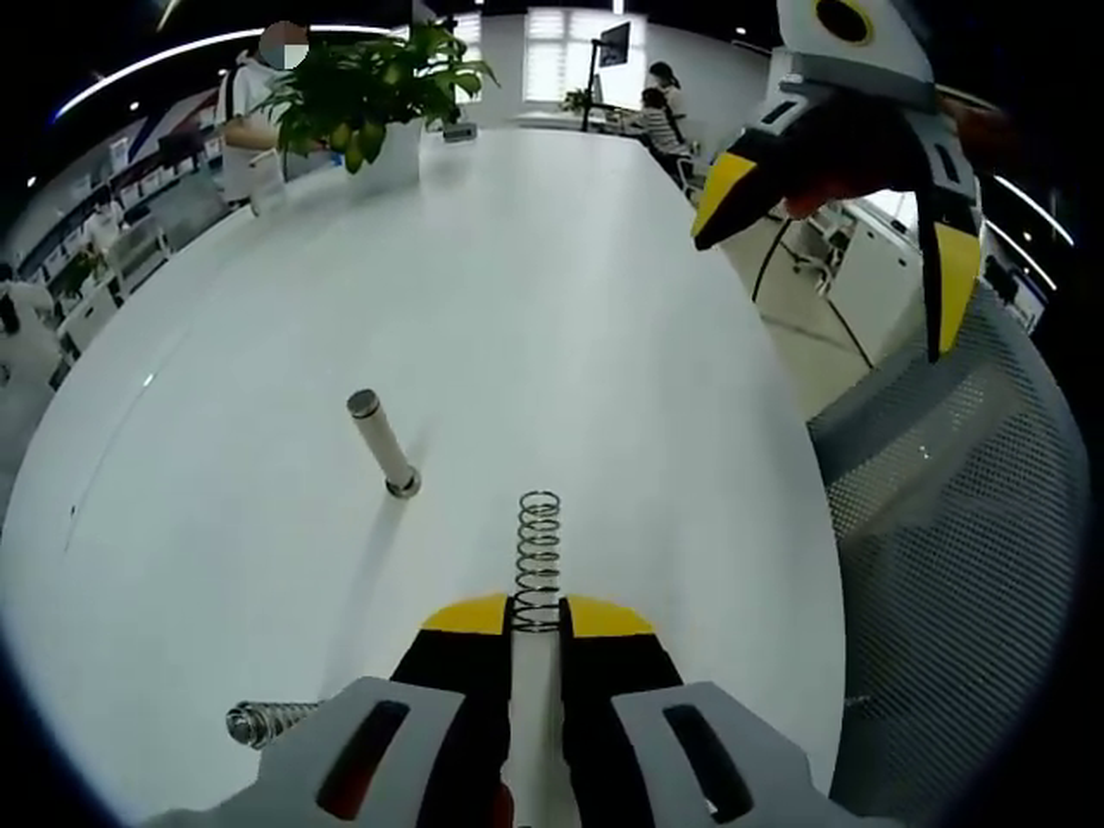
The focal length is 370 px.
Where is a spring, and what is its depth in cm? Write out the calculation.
Location: (539, 518)
Endpoints: (515, 561), (557, 562)
Size in pixels = √((557 − 515)² + (562 − 561)²) = 42 px
True size ≈ 1.7 cm
Depth = focal length × true size / size in pixels = 370 × 1.7 / 42 = 15.0 cm
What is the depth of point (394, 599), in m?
0.13
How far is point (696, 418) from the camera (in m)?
0.19
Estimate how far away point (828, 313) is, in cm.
186.5
